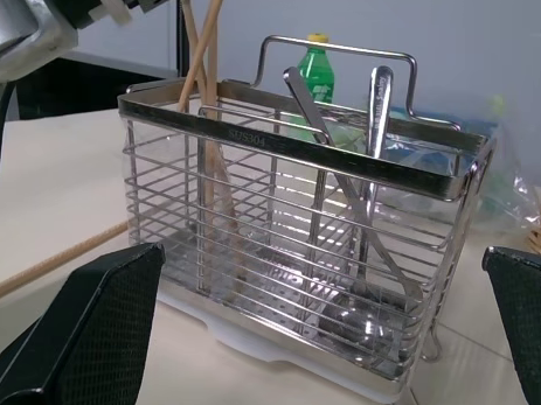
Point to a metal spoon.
(380,130)
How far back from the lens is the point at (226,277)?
280 mm.
